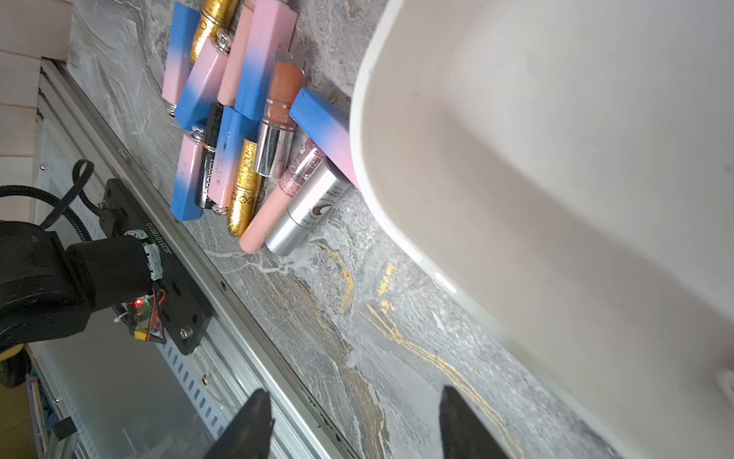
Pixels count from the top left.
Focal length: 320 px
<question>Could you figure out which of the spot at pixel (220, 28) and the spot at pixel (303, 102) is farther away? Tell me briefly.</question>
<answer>the spot at pixel (220, 28)</answer>
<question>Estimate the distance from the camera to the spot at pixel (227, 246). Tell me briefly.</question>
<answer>That's 277 mm.</answer>
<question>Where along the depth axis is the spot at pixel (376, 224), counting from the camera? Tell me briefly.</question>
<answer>Roughly 203 mm.</answer>
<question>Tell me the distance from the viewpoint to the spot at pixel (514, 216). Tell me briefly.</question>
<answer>Maybe 161 mm.</answer>
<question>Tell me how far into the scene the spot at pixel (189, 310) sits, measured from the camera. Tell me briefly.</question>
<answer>It's about 300 mm away.</answer>
